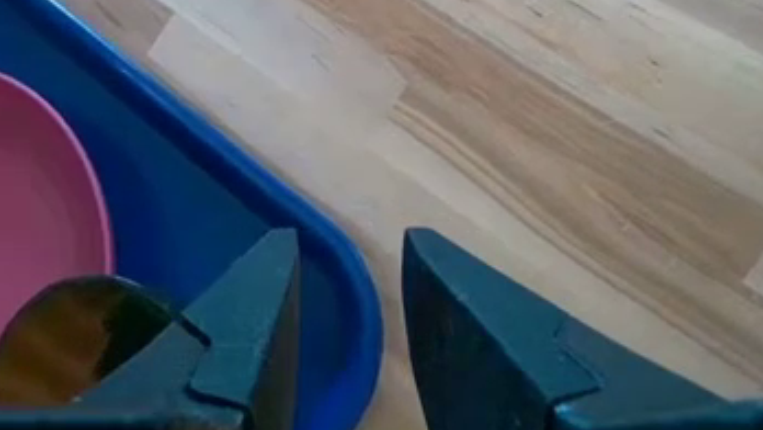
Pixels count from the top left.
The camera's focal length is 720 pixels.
**Question:** How far ahead of the fingertips is the tray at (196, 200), measured along the gripper's pointing direction? In inches, please. Roughly is fine. Just the number.
**Answer:** 10

**Question:** Does the end effector need a leftward or rightward shift to align with the tray?
**Answer:** left

